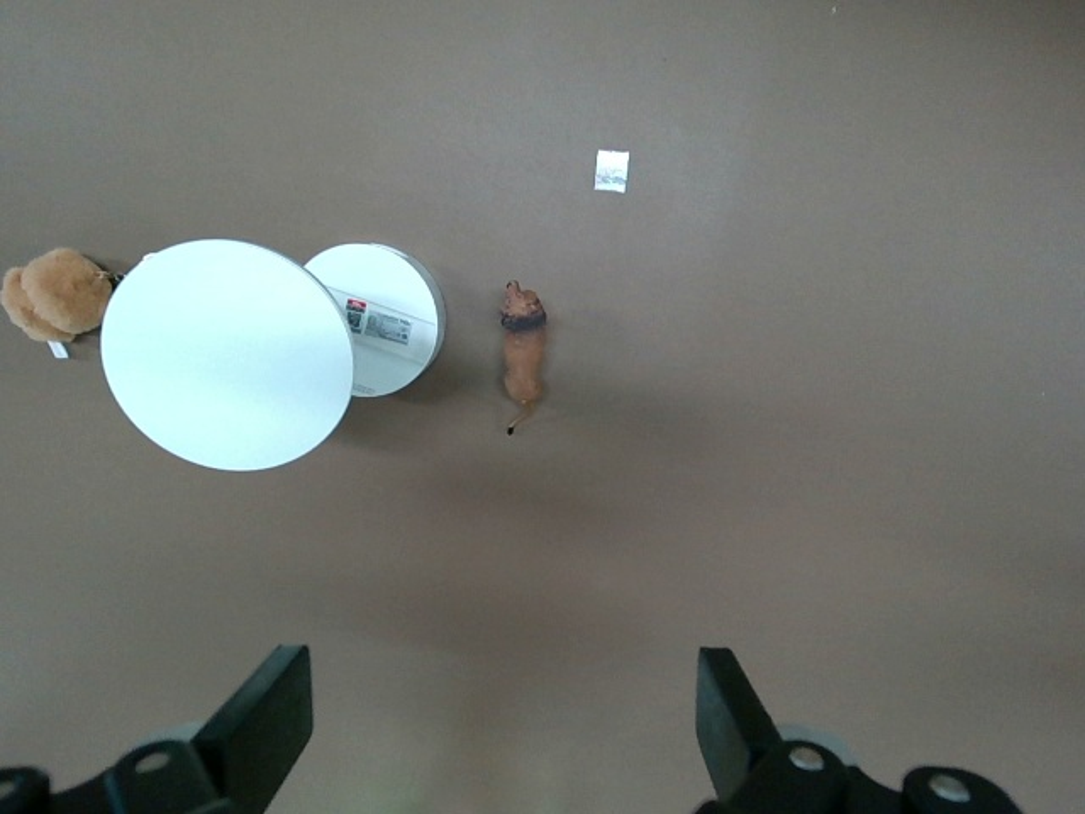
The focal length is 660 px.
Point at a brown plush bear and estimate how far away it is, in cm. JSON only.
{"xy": [55, 297], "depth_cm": 49.3}
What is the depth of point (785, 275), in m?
0.521
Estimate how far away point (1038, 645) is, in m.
0.600
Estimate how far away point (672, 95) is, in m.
0.489
